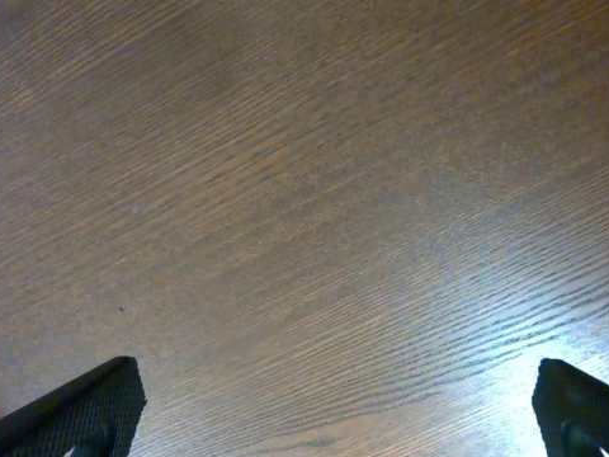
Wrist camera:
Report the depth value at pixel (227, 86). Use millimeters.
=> That's 237 mm.
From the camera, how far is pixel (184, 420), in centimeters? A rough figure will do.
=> It's 28 cm away.
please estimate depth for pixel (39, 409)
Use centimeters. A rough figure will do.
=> 7 cm.
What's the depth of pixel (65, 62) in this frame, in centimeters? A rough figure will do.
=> The camera is 24 cm from pixel (65, 62).
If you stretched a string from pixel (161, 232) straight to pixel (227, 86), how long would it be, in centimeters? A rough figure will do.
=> Somewhere around 10 cm.
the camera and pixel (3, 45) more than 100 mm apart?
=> yes
